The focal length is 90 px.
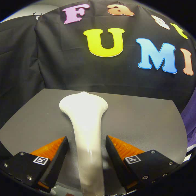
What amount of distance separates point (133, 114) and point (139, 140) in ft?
0.281

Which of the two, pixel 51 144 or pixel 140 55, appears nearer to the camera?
pixel 51 144

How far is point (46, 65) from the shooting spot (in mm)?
653

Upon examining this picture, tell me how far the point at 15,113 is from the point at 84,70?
590 mm

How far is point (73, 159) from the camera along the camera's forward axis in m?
0.126

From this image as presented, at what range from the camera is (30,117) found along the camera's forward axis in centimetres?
22.2

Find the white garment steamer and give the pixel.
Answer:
[85,119]

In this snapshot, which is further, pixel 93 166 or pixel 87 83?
pixel 87 83

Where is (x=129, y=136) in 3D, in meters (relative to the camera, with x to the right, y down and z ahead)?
(0.072, 0.095, 0.169)

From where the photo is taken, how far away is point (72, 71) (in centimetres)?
68.5

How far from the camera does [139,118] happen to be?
21.2 centimetres

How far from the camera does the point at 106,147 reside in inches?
5.65

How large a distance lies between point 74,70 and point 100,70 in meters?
0.214

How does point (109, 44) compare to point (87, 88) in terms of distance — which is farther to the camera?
point (87, 88)

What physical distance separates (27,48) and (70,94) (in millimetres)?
705

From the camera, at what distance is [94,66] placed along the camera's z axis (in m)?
0.661

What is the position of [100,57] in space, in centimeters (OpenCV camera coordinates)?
(2.9, -35.2, 62.0)

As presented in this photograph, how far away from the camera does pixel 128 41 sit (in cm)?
52.0

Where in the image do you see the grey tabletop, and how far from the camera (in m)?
(141, 119), 0.207 m
